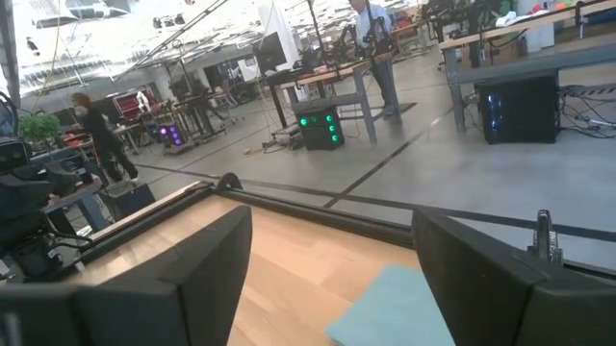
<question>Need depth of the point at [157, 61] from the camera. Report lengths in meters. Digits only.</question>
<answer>4.19</answer>
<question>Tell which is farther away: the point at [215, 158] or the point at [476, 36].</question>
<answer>point at [215, 158]</answer>
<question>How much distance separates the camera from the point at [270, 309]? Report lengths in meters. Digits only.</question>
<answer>0.35</answer>
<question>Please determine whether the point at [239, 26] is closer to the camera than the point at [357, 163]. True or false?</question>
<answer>false</answer>
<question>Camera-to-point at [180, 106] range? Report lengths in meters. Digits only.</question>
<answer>4.44</answer>
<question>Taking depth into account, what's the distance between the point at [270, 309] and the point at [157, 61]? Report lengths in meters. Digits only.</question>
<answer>4.62</answer>
